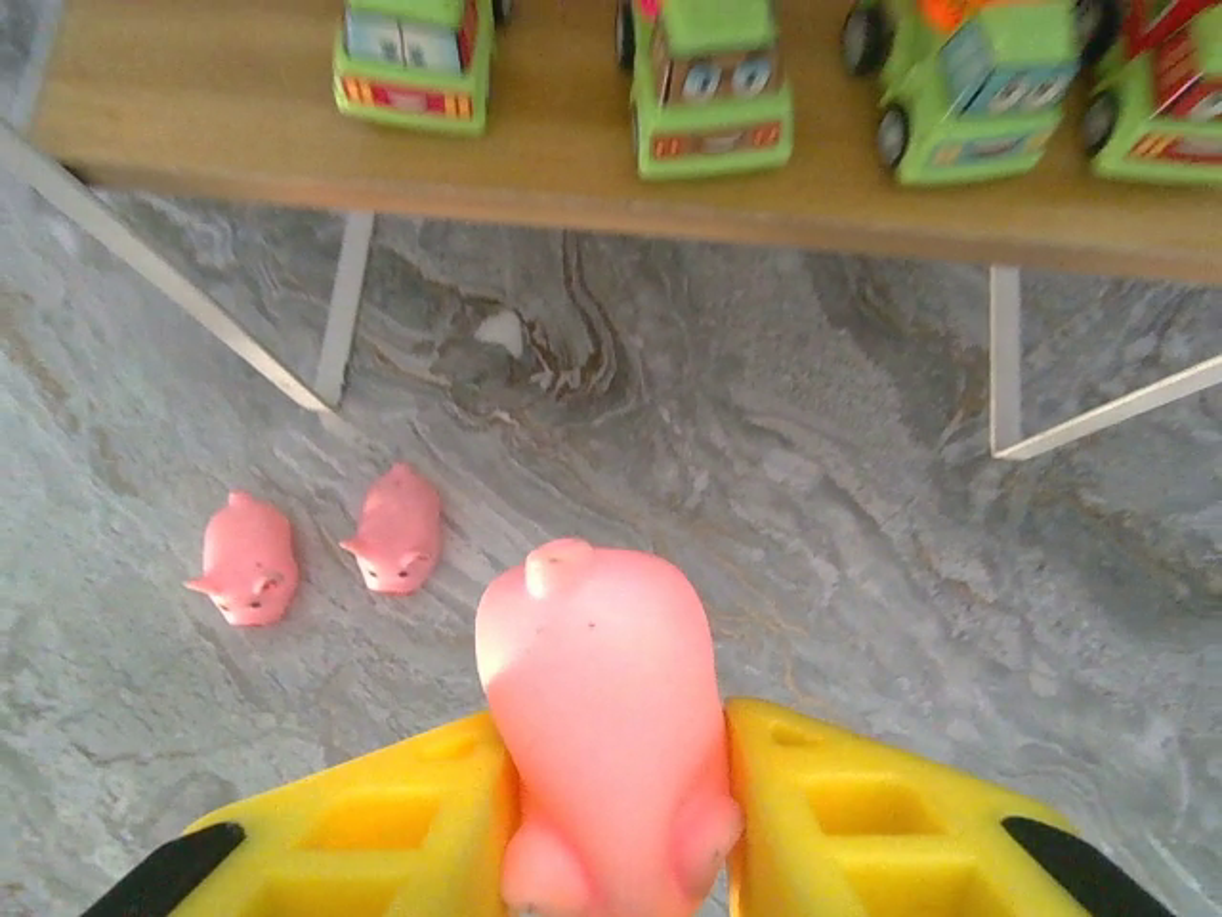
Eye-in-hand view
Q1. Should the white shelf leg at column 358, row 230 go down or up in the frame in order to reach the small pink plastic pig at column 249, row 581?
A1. down

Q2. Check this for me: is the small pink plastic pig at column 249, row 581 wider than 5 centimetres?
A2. no

